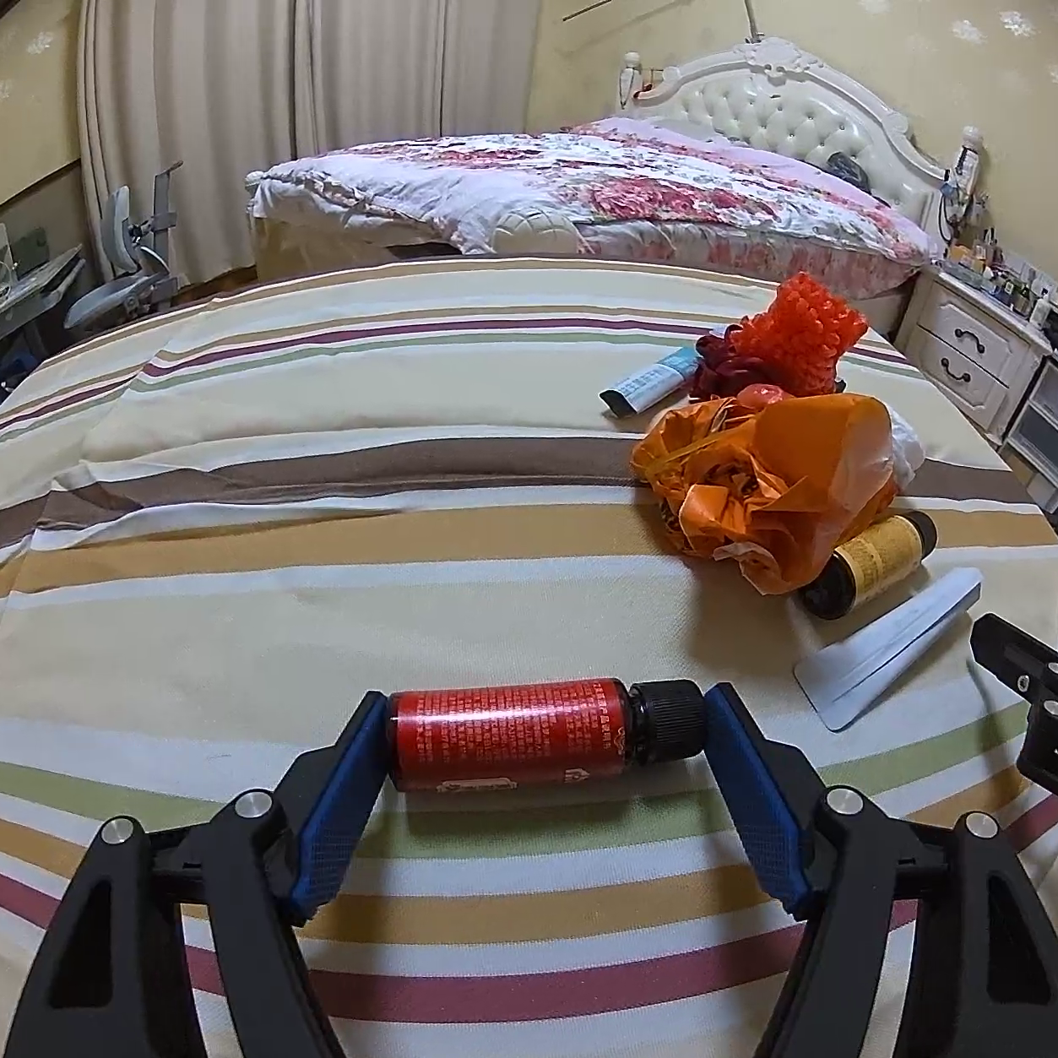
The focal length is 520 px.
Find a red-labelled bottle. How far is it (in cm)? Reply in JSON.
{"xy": [481, 737], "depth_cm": 10.3}
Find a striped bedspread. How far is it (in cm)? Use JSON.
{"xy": [246, 512], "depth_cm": 16.6}
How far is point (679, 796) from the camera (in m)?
0.12
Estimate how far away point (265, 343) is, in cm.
25.4
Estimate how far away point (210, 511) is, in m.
0.17
